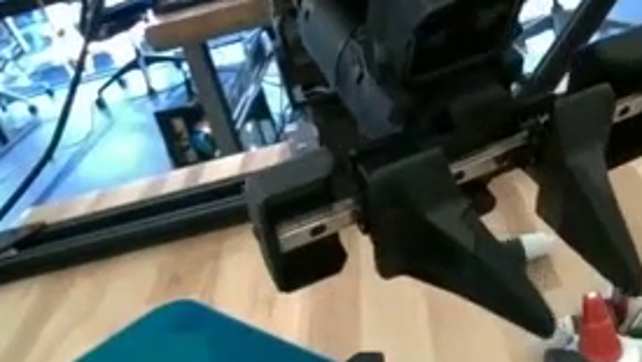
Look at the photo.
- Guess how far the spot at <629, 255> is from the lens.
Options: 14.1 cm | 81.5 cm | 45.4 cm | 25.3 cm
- 25.3 cm
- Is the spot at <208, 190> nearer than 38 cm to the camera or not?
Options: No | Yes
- No
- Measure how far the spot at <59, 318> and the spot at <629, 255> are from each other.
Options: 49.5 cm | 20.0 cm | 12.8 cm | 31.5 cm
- 49.5 cm
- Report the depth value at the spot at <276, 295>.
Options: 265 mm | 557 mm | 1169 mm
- 557 mm
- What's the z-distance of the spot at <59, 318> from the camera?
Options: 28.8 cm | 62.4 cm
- 62.4 cm
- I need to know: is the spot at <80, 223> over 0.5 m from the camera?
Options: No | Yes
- Yes
